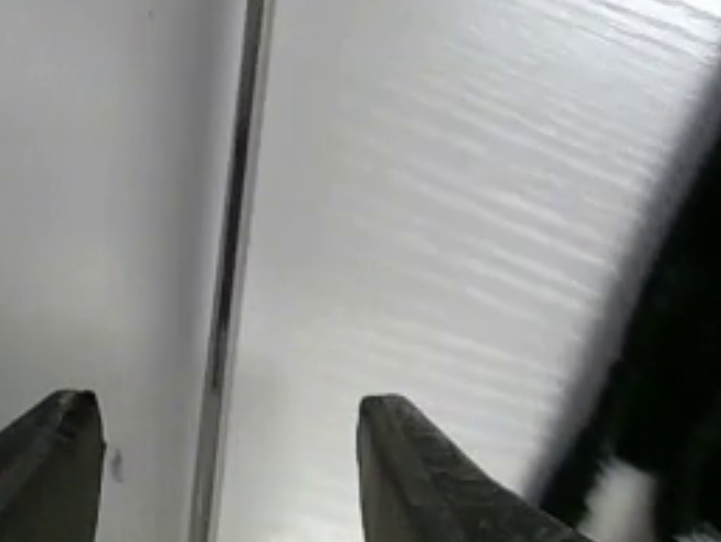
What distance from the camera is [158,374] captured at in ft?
0.616

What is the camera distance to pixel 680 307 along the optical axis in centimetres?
18.7

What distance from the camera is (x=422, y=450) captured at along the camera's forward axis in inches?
4.61

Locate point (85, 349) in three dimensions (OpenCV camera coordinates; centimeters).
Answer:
(-4.8, 1.4, 18.6)

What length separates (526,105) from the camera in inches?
7.37

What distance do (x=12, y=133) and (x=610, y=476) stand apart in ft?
0.381

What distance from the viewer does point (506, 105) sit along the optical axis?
187mm

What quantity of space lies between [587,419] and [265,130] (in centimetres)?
7.4

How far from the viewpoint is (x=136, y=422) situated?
0.189 metres

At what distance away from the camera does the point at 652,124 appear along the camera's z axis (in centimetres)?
18.9

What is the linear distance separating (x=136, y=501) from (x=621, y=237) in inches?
3.76

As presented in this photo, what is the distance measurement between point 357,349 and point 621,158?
5.5cm

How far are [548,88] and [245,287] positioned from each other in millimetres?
61

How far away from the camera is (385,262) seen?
0.189 meters

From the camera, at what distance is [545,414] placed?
19.4 cm

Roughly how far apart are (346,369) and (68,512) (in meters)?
0.075

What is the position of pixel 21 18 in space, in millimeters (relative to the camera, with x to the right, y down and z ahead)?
(-56, -41, 177)

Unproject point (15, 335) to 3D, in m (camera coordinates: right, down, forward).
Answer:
(-0.059, 0.011, 0.184)
